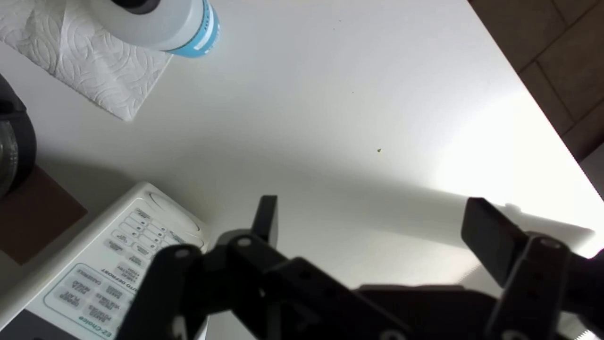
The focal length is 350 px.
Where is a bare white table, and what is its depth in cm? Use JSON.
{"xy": [306, 118], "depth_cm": 41.5}
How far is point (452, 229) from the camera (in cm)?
47.7
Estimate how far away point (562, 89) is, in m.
1.208
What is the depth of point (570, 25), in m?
1.146
